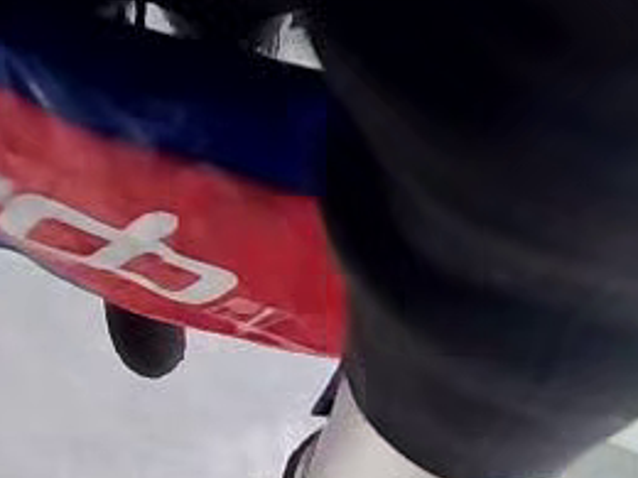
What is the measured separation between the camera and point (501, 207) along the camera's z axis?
60 mm

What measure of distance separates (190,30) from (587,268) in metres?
0.046

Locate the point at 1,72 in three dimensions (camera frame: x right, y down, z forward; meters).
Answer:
(-0.030, -0.016, 0.075)

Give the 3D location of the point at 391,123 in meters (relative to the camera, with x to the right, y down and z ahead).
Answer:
(0.006, -0.009, 0.064)

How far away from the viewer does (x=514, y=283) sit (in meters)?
0.067

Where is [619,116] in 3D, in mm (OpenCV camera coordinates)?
(21, -9, 54)

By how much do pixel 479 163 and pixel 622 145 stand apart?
0.010 meters

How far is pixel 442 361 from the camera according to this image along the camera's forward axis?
7.5 centimetres

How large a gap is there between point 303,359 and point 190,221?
0.320 m

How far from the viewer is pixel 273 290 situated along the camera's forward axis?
89 millimetres

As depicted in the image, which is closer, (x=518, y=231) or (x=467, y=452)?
(x=518, y=231)

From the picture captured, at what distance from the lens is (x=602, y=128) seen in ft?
0.179

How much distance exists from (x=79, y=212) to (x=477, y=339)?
4.7 centimetres

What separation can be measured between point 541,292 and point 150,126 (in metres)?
0.042

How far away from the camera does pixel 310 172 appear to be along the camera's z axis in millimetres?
79

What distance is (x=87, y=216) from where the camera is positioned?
87 millimetres

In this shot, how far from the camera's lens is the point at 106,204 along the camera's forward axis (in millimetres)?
85

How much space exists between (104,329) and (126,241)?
0.308 metres

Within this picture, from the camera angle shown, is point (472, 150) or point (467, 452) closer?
point (472, 150)

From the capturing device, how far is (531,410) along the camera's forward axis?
0.075m
